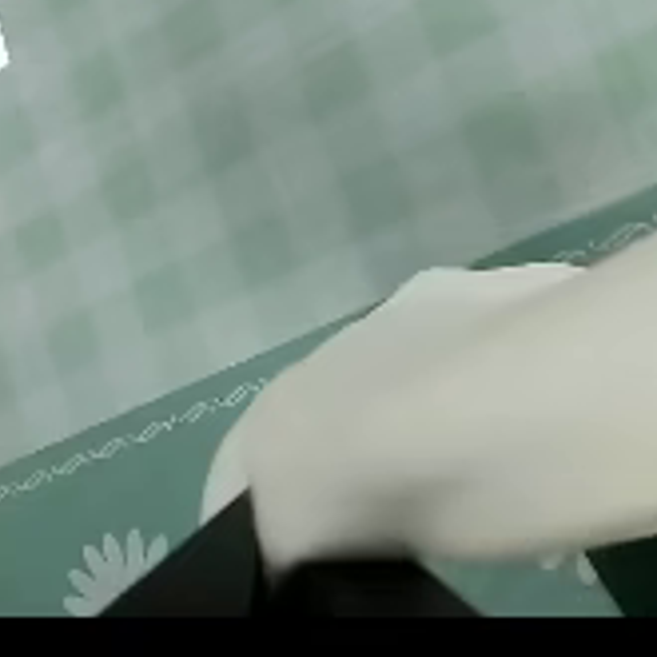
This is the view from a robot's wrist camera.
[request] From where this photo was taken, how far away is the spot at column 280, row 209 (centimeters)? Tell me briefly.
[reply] Roughly 56.9 cm.
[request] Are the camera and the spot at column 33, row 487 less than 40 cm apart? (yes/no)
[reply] no
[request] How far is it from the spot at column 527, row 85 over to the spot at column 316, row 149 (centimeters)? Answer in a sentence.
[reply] I get 12.9 cm.
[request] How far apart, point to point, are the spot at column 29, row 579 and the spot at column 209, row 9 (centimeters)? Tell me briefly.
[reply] Close to 40.4 cm.
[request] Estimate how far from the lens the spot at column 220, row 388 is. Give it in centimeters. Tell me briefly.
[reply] Maybe 58.0 cm.
